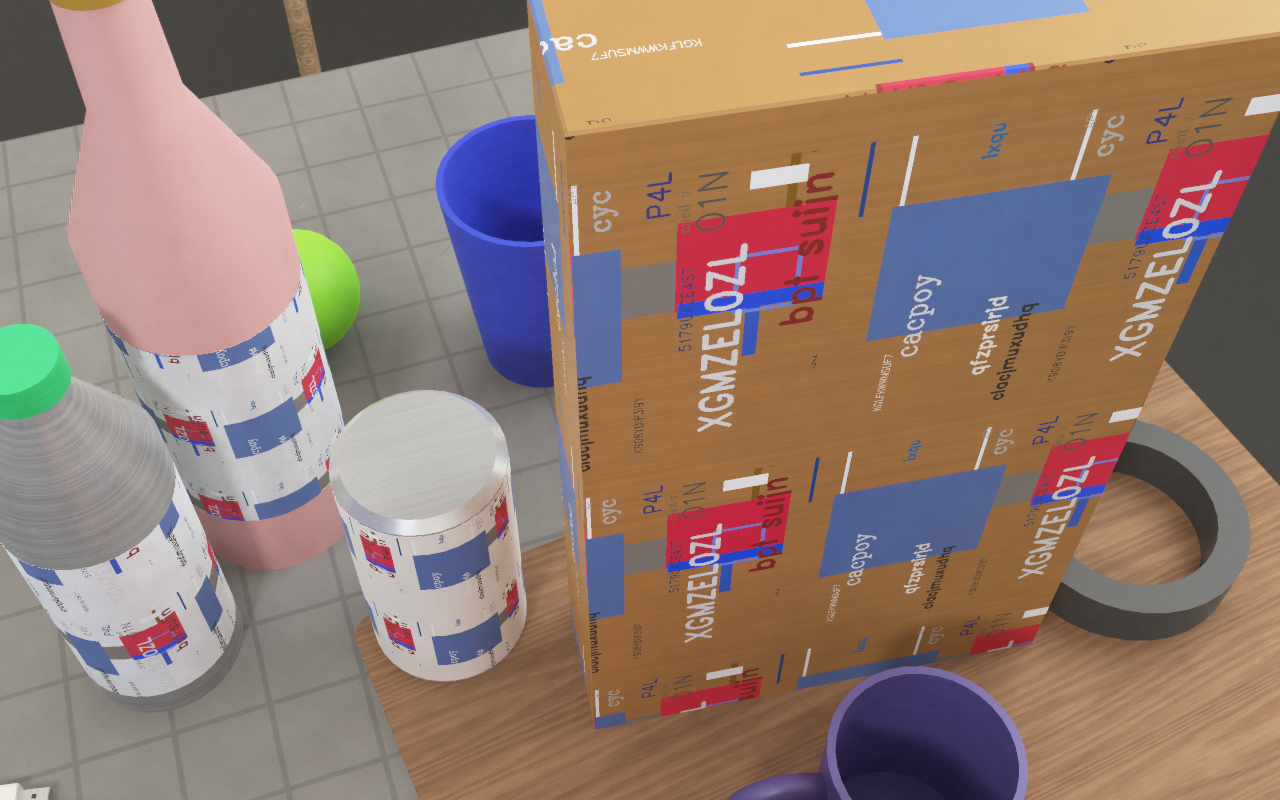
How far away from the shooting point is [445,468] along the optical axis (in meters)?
0.514

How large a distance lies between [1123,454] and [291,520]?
0.377 m

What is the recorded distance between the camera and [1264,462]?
1.557 m

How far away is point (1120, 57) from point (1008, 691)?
12.78 inches

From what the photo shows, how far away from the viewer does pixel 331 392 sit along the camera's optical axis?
23.38 inches

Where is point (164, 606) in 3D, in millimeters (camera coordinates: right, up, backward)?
(-181, -79, -539)

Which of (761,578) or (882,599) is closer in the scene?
(761,578)

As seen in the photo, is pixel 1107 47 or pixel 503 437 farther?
pixel 503 437

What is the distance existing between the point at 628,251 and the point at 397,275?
1.314 feet

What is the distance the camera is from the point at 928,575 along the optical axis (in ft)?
1.765

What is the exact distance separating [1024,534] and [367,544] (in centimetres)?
24.4

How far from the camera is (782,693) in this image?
0.593m

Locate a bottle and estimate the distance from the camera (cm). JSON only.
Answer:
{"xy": [108, 533], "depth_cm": 49.2}

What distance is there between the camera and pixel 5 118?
189.7 cm

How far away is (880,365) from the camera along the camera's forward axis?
0.425 m

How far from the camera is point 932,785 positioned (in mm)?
562

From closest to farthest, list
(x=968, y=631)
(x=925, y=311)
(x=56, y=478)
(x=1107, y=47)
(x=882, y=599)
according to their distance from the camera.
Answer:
1. (x=1107, y=47)
2. (x=925, y=311)
3. (x=56, y=478)
4. (x=882, y=599)
5. (x=968, y=631)

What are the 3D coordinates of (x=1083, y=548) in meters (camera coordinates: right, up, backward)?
(0.200, -0.067, -0.638)
